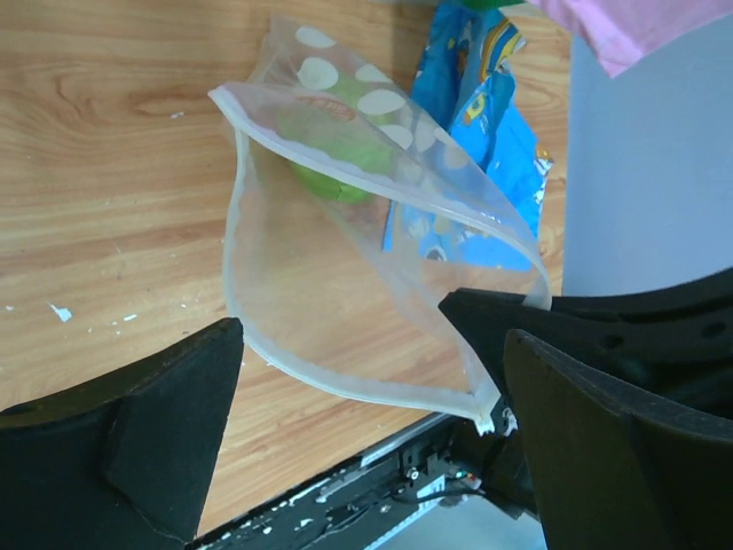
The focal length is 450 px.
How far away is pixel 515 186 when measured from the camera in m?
0.530

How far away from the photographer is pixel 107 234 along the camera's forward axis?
309 mm

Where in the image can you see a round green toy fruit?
(341, 186)

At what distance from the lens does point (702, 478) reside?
5.9cm

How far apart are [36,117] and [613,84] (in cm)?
66.9

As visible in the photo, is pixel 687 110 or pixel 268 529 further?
pixel 687 110

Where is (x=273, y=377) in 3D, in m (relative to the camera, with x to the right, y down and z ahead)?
(-0.092, 0.090, 0.409)

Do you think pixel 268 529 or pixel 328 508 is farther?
pixel 328 508

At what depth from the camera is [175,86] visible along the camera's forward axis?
0.319 meters

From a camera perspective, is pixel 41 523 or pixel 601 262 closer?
pixel 41 523

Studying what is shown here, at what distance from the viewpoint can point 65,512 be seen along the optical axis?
6.8 cm

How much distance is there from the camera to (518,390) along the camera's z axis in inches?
5.26

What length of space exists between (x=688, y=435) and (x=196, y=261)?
0.342 metres

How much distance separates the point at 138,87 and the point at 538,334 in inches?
11.90

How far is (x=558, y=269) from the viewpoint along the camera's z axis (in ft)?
2.220

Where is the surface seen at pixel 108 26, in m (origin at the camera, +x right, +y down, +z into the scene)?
(-0.173, -0.164, 0.288)

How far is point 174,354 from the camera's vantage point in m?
0.110

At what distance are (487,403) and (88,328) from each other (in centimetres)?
27.4
